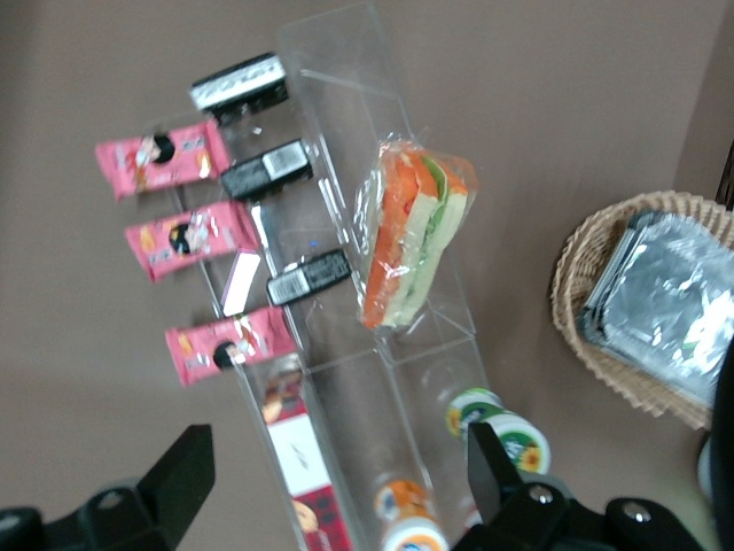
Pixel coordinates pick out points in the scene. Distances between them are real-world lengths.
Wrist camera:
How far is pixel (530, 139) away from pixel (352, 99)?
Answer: 21.4 cm
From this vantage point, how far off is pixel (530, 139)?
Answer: 52.1 cm
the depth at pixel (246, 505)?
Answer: 53.6 cm
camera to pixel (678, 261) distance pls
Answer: 49.8 cm
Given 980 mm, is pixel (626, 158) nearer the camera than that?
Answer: yep
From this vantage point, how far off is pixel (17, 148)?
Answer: 47.7 cm
